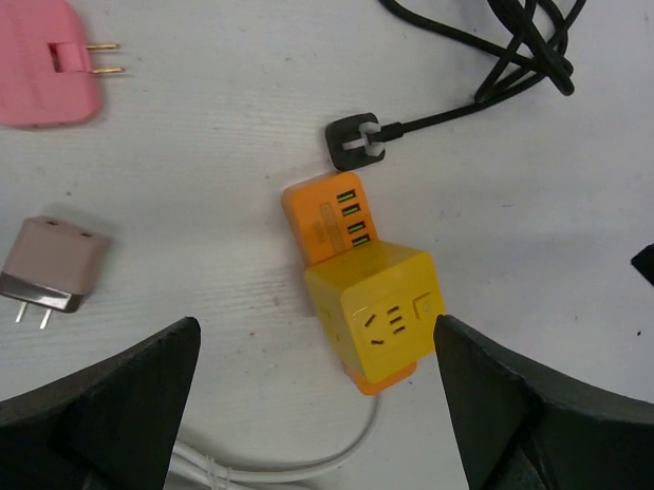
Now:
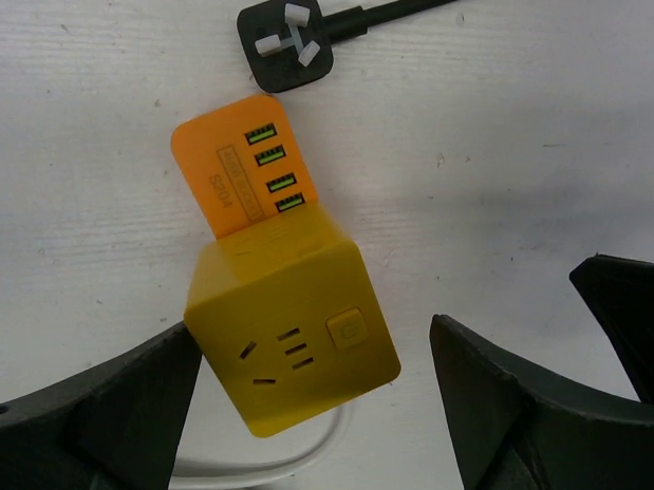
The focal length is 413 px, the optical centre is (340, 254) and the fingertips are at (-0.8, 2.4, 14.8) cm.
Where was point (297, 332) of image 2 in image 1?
[397, 308]
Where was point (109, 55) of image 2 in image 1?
[241, 146]
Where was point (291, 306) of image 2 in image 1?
[395, 291]
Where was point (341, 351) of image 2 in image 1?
[421, 321]
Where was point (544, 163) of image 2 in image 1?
[504, 217]
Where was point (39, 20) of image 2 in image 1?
[201, 124]
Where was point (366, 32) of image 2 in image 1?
[401, 136]
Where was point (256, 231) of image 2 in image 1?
[348, 256]
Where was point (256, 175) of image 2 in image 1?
[341, 222]
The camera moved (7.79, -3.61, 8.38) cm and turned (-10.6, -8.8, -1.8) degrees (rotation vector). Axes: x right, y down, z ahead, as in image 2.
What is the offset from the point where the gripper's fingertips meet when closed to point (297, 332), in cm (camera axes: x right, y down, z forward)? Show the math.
Match in image 1: (397, 308)
Lens distortion: small
With the camera's turn undone = (397, 308) rotated by (10.6, 8.8, 1.8) degrees = (462, 234)
Disparity in x = 462 - 297 = 165 px
Pixels from centre = 462 - 340 = 122 px
Depth = (focal length * move right - pixels from centre * move ahead) / disparity = (413 * 7.79 - 122 * 8.38) / 165 = (3217.27 - 1022.36) / 165 = 2194.91 / 165 = 13.3 cm
Right of the camera = (x - centre x) * depth / focal length = (297 - 340) * 13.3 / 413 = -1.4 cm
Down from the camera = (y - centre y) * depth / focal length = (332 - 254) * 13.3 / 413 = 2.5 cm
Offset = (right, down, depth) - fingertips = (-1.4, 2.5, 13.3) - (-0.8, 2.4, 14.8) = (-0.6, 0.1, -1.5) cm
Between the fingers? maybe
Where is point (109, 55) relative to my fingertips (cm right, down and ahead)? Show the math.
Match in image 1: (241, 146)
Lens distortion: small
With the camera's turn undone = (241, 146) rotated by (10.6, 8.8, 1.8) degrees = (307, 61)
Disparity in x = 307 - 109 = 198 px
Pixels from centre = 307 - 340 = -33 px
Depth = (focal length * move right - pixels from centre * move ahead) / disparity = (413 * 7.79 - (-33) * 8.38) / 198 = (3217.27 - (-276.54)) / 198 = 3493.81 / 198 = 17.6 cm
Right of the camera ~ -10.0 cm
Down from the camera ~ -8.7 cm
Offset = (right, down, depth) - fingertips = (-10.0, -8.7, 17.6) - (-0.8, 2.4, 14.8) = (-9.2, -11.1, 2.8) cm
Between the fingers? no
